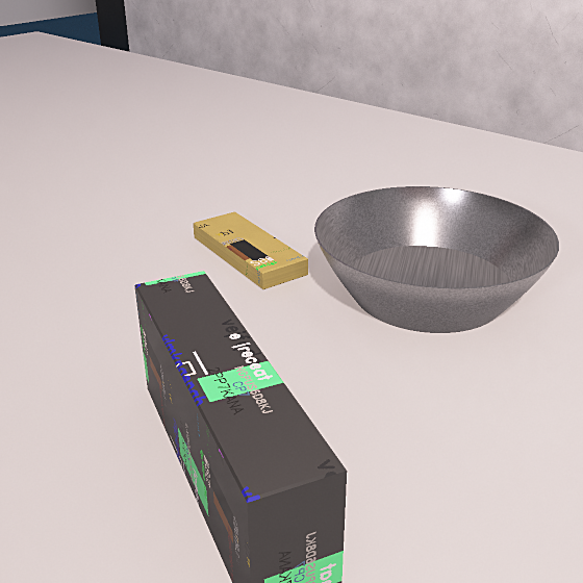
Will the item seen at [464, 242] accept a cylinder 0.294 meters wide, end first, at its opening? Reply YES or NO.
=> NO
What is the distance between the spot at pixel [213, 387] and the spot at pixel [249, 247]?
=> 0.219 meters
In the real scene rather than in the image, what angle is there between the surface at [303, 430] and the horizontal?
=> 0°
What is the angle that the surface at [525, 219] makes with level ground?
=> 68°
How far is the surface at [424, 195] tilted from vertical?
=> 23°
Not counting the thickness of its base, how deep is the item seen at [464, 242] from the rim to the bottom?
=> 0.034 meters
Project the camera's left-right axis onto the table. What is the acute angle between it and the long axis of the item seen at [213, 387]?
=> 66°
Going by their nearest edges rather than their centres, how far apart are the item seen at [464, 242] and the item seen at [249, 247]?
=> 0.019 meters
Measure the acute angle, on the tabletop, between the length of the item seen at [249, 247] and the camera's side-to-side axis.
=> 56°
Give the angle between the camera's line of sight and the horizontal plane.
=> 30°
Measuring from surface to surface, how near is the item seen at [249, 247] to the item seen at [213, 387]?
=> 0.090 meters
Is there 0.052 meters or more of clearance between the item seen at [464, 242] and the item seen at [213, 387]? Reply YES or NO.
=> YES
